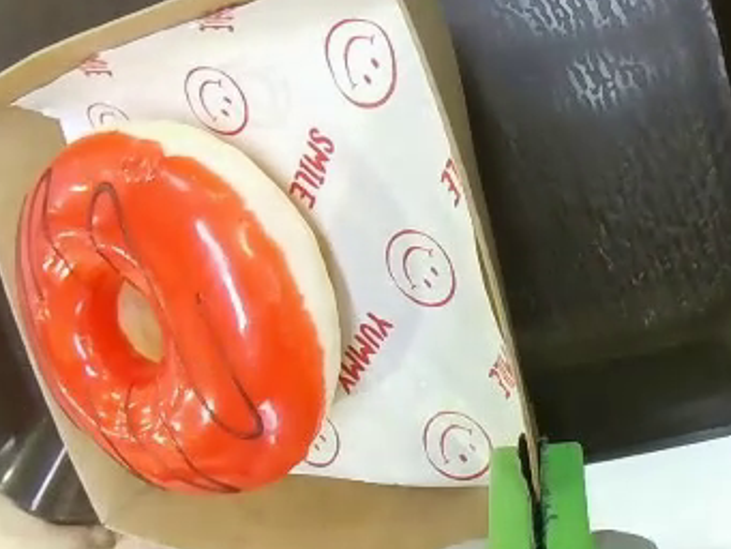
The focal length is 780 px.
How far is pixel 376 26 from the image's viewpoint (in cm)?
14.7

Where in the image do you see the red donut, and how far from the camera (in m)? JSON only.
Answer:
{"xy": [176, 307], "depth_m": 0.156}

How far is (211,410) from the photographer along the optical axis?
161 mm

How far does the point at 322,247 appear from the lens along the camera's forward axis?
16.9 cm

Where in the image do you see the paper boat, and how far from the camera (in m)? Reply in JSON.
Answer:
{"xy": [410, 228], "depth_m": 0.161}

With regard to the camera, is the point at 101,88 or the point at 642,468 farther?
the point at 642,468

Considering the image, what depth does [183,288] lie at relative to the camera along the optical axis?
15.4 cm

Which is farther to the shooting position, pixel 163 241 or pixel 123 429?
pixel 123 429

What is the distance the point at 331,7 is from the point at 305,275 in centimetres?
5.4

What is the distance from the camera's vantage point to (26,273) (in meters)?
0.18

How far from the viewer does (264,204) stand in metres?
0.15

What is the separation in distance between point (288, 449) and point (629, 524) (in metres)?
0.36

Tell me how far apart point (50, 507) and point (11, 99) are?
0.15 metres

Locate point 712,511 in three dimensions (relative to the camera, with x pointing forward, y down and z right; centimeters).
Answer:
(43.6, 15.0, 21.4)

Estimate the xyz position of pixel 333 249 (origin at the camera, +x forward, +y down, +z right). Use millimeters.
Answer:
(169, -5, -7)

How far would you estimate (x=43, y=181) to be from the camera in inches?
6.66

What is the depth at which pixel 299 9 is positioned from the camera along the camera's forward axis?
15.2 cm

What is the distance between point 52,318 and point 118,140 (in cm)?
4.7

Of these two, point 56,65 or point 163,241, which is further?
point 56,65
